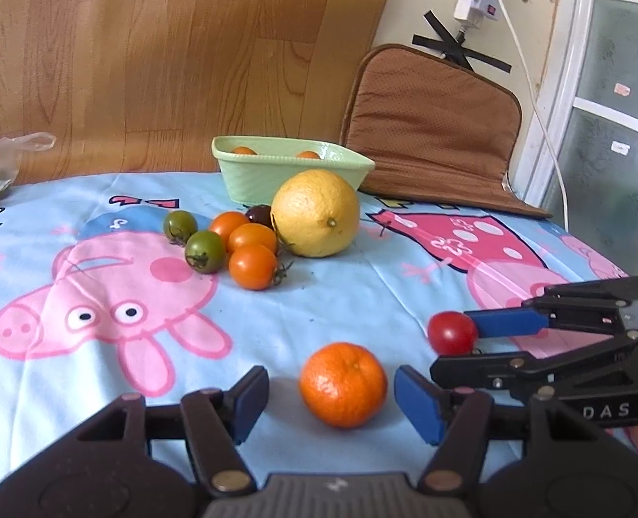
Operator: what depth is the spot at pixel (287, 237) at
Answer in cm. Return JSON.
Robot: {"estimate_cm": 25.7}
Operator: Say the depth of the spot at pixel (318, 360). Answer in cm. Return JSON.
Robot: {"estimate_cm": 14.8}
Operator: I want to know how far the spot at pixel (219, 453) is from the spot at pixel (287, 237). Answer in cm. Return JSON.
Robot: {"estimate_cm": 20.1}
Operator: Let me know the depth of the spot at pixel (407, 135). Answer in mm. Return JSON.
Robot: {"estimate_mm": 572}
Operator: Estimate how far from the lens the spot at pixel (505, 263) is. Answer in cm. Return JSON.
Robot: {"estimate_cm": 32.9}
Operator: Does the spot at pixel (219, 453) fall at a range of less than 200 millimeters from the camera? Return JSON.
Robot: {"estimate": true}
